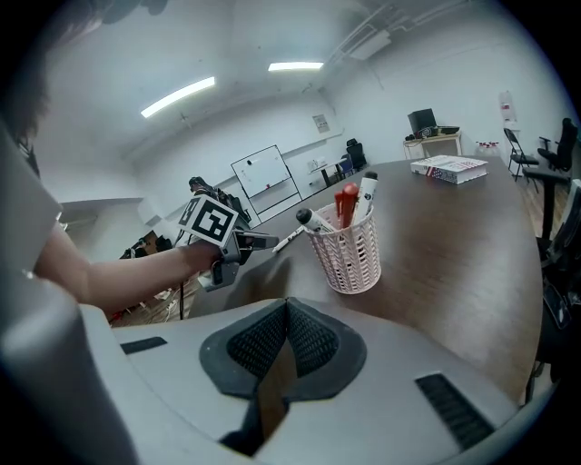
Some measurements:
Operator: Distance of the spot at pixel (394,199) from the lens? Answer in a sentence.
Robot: The z-distance from the camera to the spot at pixel (394,199) is 32 cm.
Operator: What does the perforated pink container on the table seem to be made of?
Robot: It seems to be made of plastic.
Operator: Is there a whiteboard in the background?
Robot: Yes, there is
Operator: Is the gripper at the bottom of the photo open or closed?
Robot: Closed, or nearly so
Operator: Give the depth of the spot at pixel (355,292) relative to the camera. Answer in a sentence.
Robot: The spot at pixel (355,292) has a depth from the camera of 16 cm.
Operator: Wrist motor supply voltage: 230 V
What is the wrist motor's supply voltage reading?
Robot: 230 V
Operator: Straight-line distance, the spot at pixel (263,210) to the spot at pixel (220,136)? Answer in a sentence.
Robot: The vector from the spot at pixel (263,210) to the spot at pixel (220,136) has a length of 215 cm.
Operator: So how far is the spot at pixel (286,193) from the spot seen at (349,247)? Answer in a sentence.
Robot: The 3D distance between the spot at pixel (286,193) and the spot seen at (349,247) comes to 353 cm.
